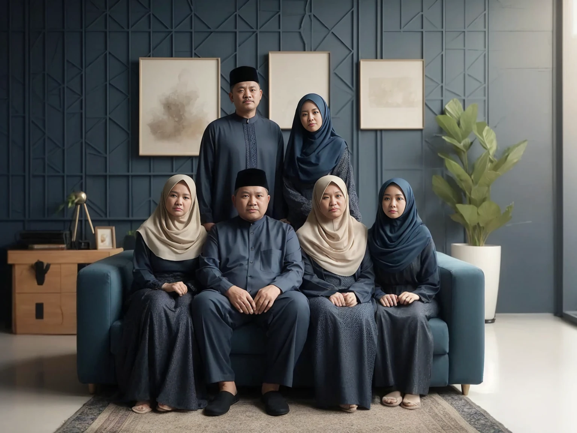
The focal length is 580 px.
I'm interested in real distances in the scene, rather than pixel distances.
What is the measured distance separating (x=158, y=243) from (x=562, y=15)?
12.1 ft

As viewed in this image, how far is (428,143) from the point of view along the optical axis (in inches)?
182

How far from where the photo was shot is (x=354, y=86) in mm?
4582

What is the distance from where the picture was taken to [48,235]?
13.9ft

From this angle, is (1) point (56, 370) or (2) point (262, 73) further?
(2) point (262, 73)

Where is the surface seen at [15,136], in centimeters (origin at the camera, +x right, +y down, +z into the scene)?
(-215, -63, 455)

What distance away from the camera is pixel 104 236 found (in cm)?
438

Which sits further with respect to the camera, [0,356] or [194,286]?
[0,356]

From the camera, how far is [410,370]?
8.65 feet

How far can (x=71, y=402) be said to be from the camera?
106 inches

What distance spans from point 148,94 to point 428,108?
7.25 feet

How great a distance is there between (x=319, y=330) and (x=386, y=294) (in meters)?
0.49

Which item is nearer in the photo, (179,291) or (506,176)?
(179,291)

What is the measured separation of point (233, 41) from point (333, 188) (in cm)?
218

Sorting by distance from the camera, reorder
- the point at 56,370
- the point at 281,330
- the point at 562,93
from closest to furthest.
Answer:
the point at 281,330, the point at 56,370, the point at 562,93

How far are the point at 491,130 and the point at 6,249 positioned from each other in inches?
151

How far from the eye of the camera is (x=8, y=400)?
2713 millimetres

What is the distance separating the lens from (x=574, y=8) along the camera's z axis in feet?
14.6

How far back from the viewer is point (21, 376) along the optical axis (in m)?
3.09

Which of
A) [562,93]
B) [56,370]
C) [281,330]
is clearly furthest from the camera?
[562,93]

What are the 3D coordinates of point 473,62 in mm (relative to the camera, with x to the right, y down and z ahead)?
(1475, -1229, 4617)

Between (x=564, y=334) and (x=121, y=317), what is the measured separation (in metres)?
3.01

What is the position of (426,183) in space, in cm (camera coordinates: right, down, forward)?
(110, -27, 463)
